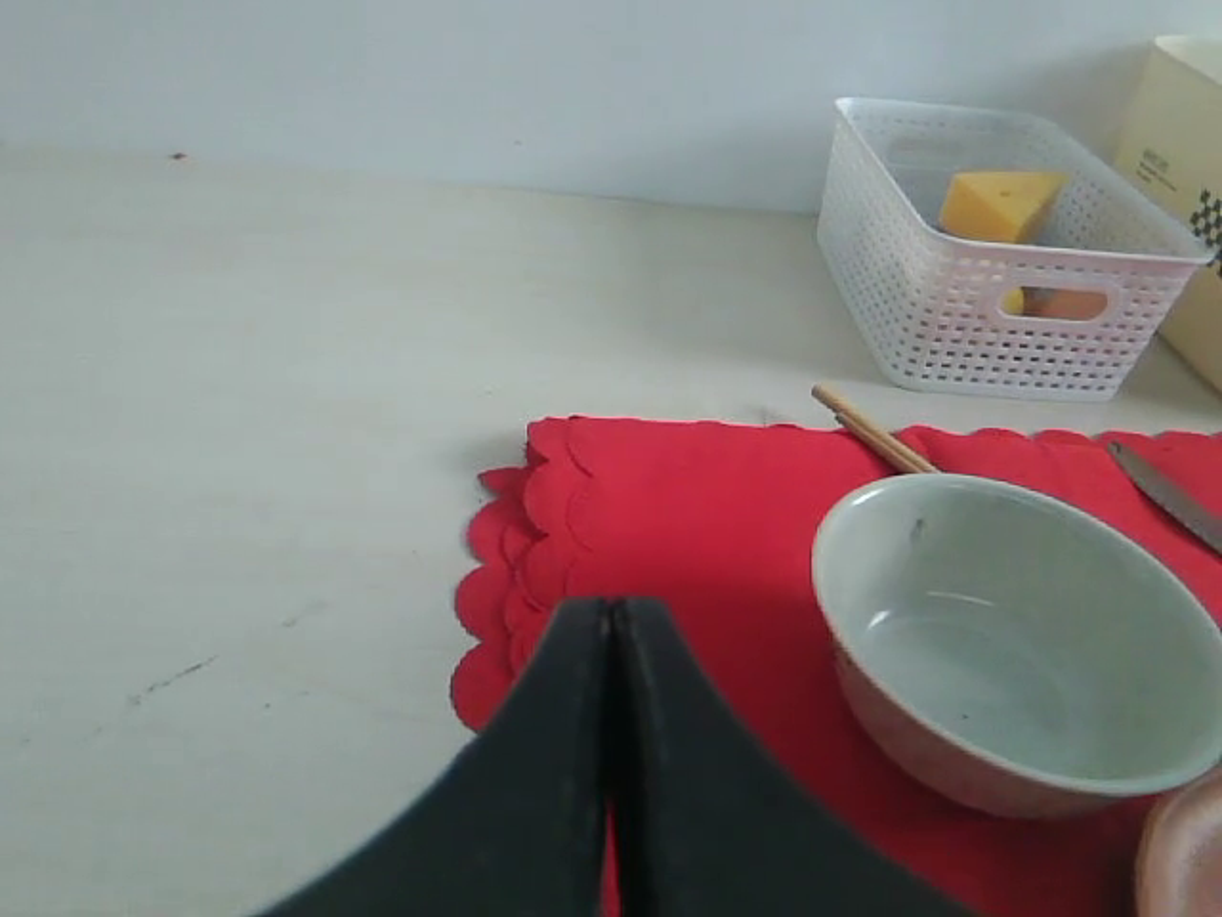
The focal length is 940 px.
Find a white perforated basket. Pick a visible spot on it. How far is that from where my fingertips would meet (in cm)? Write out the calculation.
Where the fingertips would meet: at (620, 666), depth ≈ 12.0 cm
White perforated basket: at (923, 291), depth ≈ 46.5 cm
Ahead = object depth − fingertip depth = 46.5 − 12.0 = 34.5 cm
Right of the fingertips ≈ 15.4 cm
Down from the fingertips ≈ -9.3 cm
Straight-line distance = √(ahead² + right² + down²) = √(34.5² + 15.4² + (-9.3)²) = 38.9 cm
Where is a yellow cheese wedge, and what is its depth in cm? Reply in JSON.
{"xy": [990, 205], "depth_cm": 51.2}
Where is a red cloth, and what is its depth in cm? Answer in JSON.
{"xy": [697, 516], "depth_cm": 38.8}
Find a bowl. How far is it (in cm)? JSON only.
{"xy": [1028, 663], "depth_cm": 34.3}
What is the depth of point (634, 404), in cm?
46.4
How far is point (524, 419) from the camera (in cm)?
44.4
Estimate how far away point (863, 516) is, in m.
0.336
